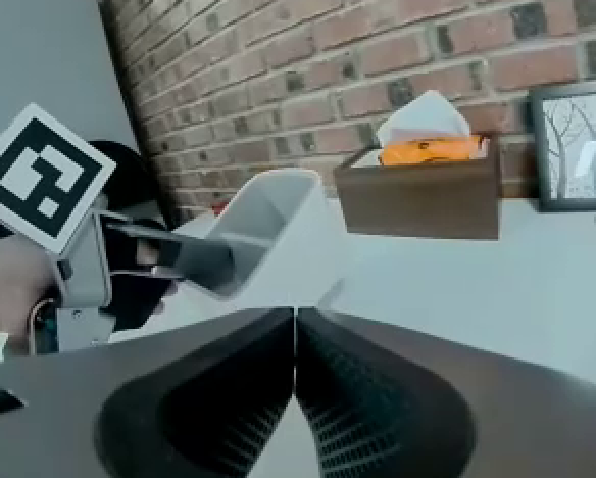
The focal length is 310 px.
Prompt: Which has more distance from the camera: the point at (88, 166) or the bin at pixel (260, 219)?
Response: The bin at pixel (260, 219)

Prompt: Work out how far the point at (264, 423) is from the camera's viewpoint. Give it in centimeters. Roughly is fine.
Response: 10 centimeters

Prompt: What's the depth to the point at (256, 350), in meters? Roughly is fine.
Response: 0.09 meters

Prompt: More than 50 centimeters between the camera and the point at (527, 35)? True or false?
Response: False

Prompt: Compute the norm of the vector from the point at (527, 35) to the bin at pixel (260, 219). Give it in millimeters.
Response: 384 millimeters

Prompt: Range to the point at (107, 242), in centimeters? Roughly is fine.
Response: 18 centimeters

